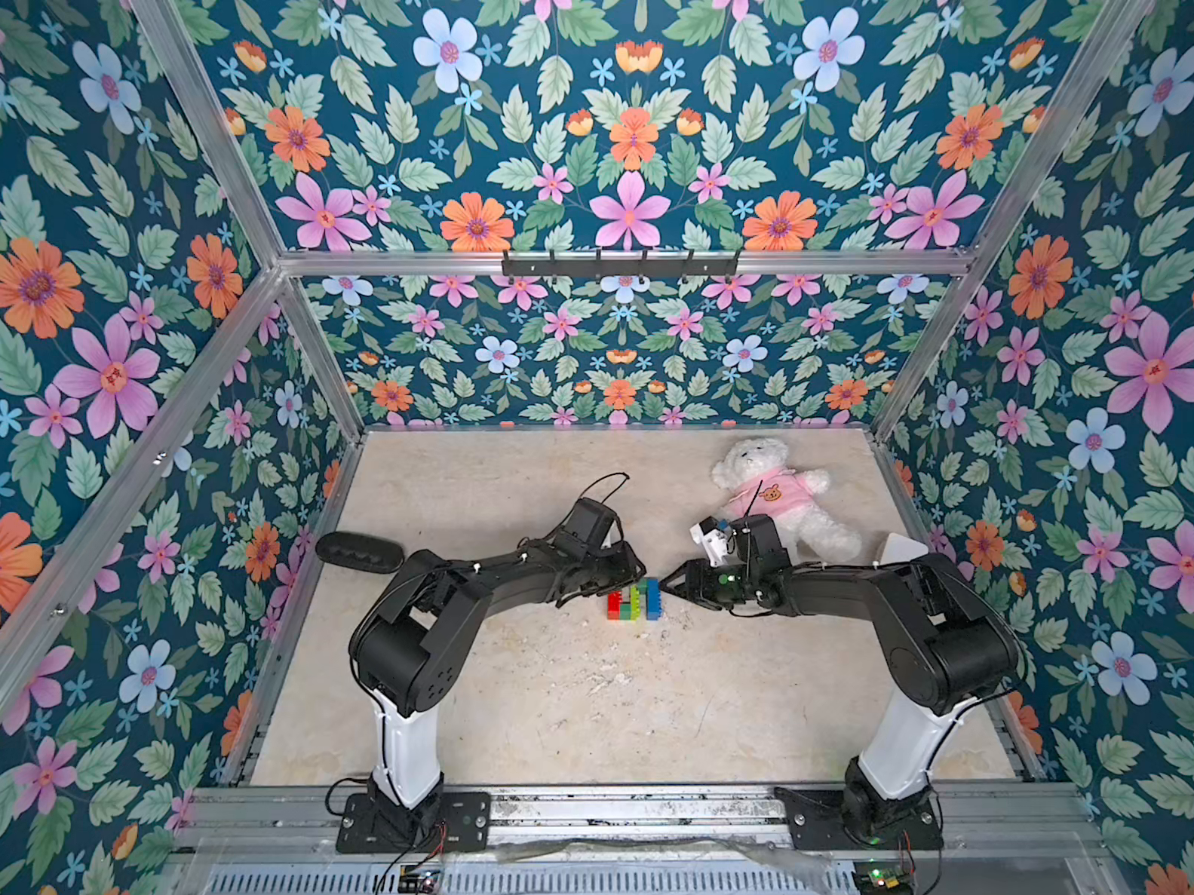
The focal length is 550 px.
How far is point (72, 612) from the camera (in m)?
0.56
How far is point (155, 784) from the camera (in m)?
0.72
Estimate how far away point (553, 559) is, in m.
0.71
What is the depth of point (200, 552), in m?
0.81
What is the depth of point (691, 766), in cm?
80.2
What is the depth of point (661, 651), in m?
0.91
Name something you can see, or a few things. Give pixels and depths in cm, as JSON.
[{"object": "black hook rail", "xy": [511, 267], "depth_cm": 92.9}, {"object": "aluminium front rail", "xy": [229, 844], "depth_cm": 73.9}, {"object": "black oval case", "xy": [366, 553], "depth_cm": 98.5}]
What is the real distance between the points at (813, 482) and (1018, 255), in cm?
47.4
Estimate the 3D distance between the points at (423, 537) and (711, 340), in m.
0.68
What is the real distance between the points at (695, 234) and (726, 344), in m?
0.25
